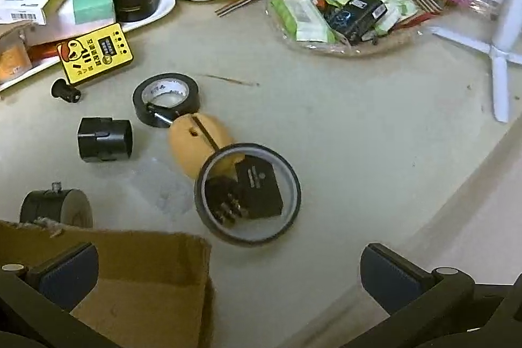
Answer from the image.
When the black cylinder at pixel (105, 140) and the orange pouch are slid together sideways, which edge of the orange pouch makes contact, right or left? left
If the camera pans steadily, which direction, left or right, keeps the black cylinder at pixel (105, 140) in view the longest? left
